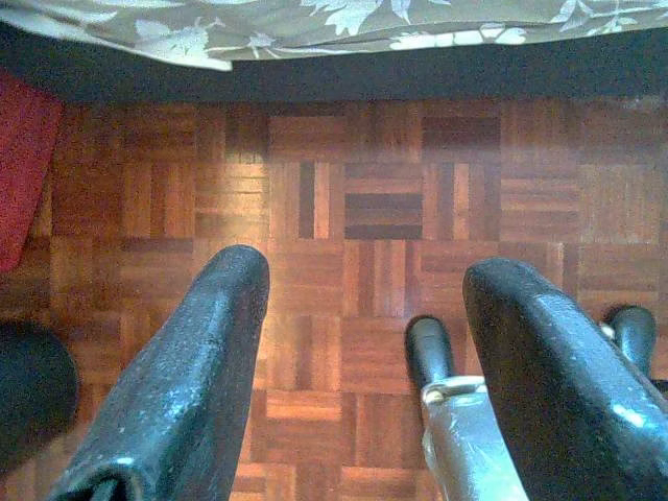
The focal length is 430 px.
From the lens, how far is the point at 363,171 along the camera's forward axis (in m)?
0.704

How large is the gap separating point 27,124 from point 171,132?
20.9 cm

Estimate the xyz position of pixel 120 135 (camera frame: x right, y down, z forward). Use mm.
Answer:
(-373, -198, 734)

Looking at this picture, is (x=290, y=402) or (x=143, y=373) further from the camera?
(x=290, y=402)

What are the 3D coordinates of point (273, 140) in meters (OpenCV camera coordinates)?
(-0.102, -0.184, 0.716)

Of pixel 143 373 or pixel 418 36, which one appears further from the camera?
pixel 418 36

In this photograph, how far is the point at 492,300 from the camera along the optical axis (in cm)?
9.0

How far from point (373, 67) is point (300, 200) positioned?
0.248 m

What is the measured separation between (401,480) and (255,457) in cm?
24.5

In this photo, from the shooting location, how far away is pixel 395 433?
67.9 centimetres

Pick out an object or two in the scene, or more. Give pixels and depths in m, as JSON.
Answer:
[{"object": "parquet floor", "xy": [344, 208], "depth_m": 0.705}]

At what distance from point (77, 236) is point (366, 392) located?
0.570m

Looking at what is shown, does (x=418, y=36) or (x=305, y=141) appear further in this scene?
(x=305, y=141)

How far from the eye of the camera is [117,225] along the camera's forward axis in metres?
0.734

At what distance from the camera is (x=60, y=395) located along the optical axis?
26.63 inches

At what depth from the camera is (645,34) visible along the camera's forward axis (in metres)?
0.480

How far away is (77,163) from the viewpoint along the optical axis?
741mm

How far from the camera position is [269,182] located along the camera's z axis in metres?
0.716
